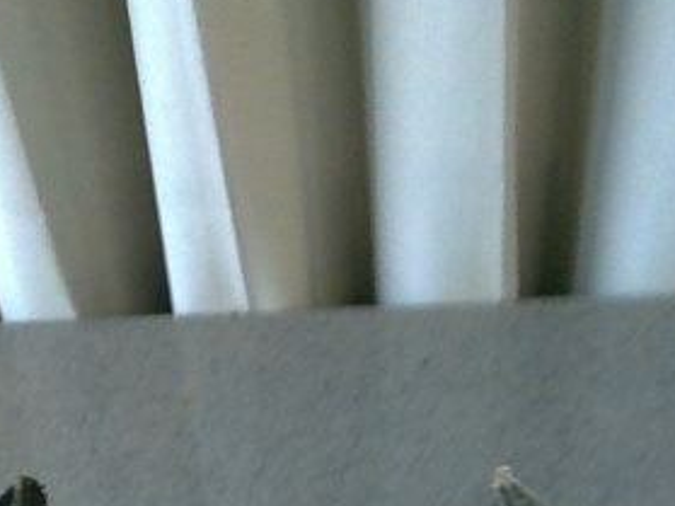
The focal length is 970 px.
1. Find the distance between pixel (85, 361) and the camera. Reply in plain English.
59.3 centimeters from the camera.
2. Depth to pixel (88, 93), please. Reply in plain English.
Pixel (88, 93) sits about 55.4 centimeters away.
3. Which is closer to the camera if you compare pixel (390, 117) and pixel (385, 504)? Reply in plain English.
Pixel (385, 504), it seems.
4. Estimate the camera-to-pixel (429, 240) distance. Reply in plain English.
Looks like 59.7 centimeters.
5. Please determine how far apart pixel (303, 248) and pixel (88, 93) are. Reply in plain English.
16.2 centimeters
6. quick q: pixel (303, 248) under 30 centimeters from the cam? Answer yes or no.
no
